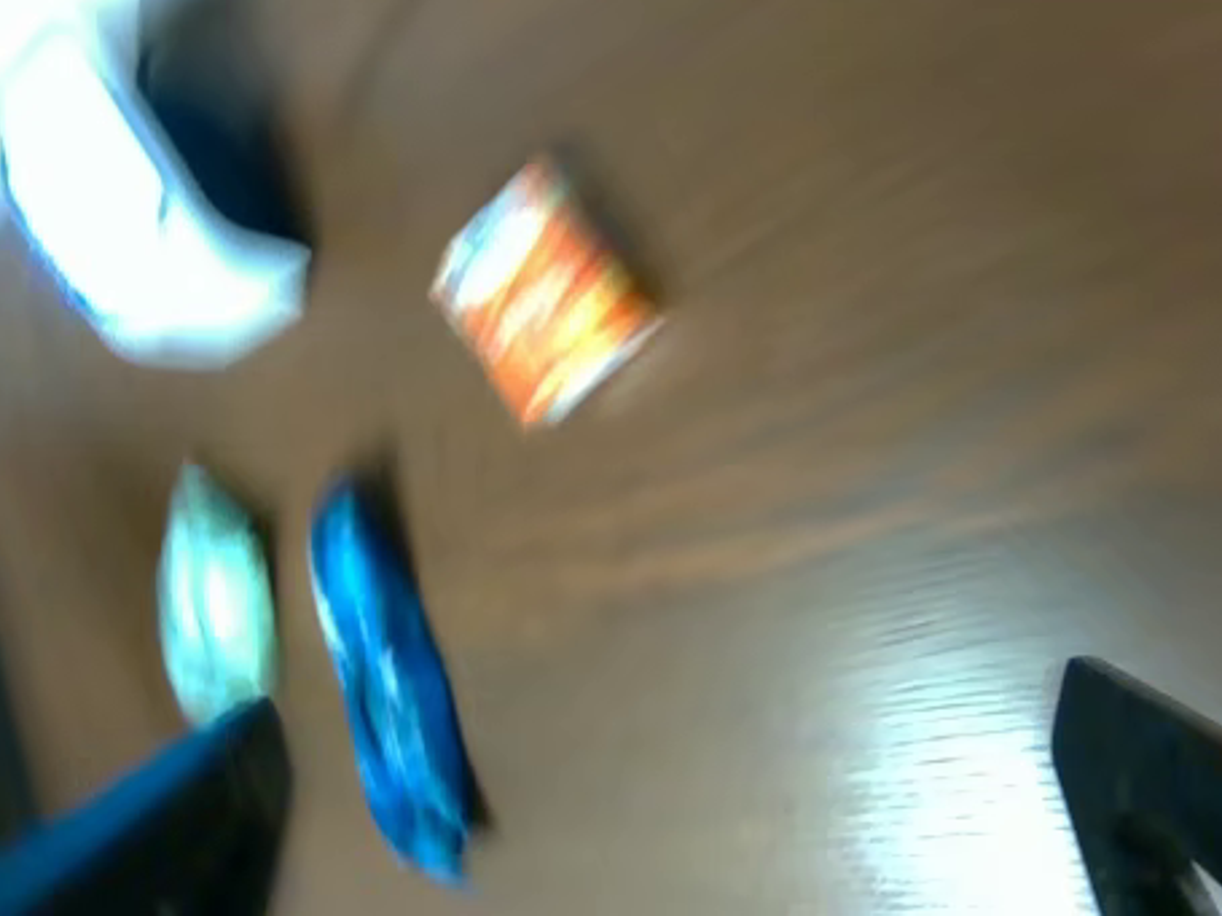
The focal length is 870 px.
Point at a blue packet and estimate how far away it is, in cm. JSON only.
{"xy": [401, 713], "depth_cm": 40.7}
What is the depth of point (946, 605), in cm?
29.6
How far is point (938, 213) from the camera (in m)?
0.28
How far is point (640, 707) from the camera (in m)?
0.37
